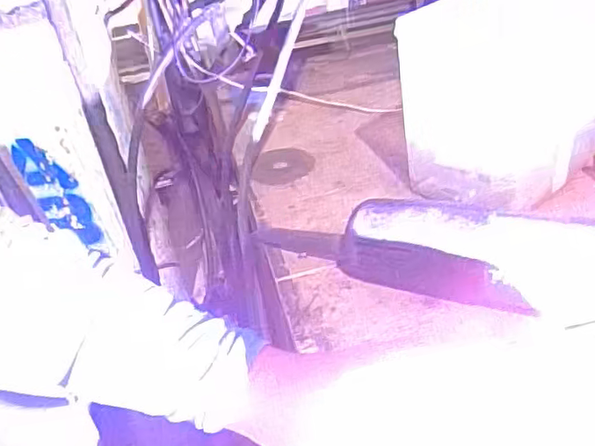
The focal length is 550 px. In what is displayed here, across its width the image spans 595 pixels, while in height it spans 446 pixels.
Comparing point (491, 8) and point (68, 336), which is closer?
point (68, 336)

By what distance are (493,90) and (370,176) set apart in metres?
0.14

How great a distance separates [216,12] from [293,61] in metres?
0.17

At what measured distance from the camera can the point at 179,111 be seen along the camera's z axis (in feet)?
3.13

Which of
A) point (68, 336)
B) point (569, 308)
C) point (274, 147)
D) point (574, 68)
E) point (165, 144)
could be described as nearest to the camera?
point (68, 336)

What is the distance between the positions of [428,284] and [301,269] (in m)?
0.11

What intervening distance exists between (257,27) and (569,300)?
53.9cm

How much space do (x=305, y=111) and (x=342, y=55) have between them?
0.17 meters

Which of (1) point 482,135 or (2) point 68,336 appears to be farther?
(1) point 482,135

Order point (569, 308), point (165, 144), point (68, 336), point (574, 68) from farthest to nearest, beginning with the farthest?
point (165, 144), point (574, 68), point (569, 308), point (68, 336)

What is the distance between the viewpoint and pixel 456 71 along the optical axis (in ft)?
1.57

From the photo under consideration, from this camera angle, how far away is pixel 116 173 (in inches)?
31.55

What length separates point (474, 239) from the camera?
0.35 meters

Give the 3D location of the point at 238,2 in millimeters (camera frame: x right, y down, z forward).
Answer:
(-70, -264, 666)

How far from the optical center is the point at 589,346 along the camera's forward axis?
340 mm

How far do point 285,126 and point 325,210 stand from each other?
188mm

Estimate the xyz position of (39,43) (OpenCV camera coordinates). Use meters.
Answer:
(-0.314, -0.220, 0.698)

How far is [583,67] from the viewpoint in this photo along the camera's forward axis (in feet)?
1.53

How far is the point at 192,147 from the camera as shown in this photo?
3.457ft

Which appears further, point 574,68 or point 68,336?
point 574,68

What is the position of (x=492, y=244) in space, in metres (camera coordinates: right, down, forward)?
(0.124, 0.014, 0.345)

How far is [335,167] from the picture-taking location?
0.57 m

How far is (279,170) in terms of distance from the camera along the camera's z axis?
58.1 centimetres
